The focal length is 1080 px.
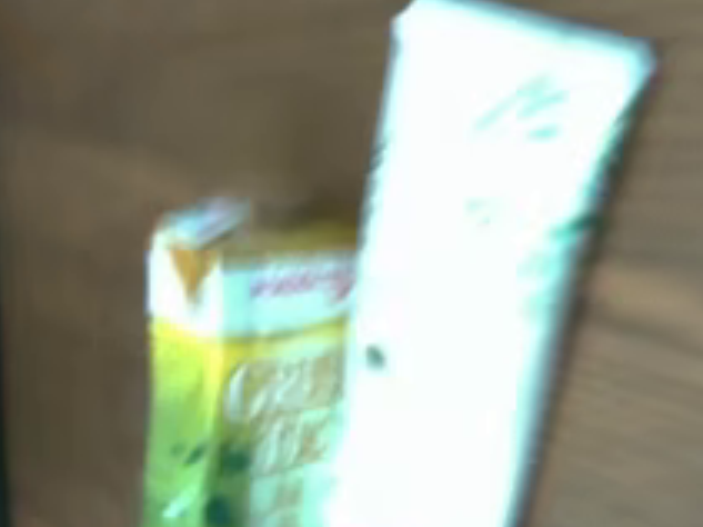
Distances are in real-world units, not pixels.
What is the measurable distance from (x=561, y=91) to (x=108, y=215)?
22.6 cm

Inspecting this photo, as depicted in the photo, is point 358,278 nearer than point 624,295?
No

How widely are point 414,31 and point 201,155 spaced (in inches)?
4.55

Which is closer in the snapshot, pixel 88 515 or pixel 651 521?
pixel 651 521

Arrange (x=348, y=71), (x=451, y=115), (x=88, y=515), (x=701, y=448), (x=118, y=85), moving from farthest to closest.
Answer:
(x=88, y=515), (x=118, y=85), (x=348, y=71), (x=451, y=115), (x=701, y=448)

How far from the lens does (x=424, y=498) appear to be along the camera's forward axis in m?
0.270

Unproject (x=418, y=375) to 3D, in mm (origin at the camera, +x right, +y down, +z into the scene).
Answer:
(17, 26, 261)

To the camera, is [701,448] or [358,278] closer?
[701,448]

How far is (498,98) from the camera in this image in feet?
0.834

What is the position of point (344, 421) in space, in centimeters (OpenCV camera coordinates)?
(0.0, 3.9, 27.9)

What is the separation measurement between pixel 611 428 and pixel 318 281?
0.088 meters

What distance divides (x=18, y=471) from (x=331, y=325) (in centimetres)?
24.8

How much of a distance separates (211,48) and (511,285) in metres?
0.158

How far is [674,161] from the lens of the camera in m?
0.240

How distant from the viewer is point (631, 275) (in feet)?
0.830

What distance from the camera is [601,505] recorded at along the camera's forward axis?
268 mm

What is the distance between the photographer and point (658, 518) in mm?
255

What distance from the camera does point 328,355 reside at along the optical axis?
1.006 ft

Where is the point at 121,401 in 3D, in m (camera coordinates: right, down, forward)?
(-0.082, 0.051, 0.434)

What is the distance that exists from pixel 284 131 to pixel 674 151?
14.0 centimetres

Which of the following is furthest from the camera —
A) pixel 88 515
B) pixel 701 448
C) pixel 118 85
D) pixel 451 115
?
pixel 88 515

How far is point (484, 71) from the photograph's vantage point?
260mm

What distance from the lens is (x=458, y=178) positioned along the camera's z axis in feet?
0.850
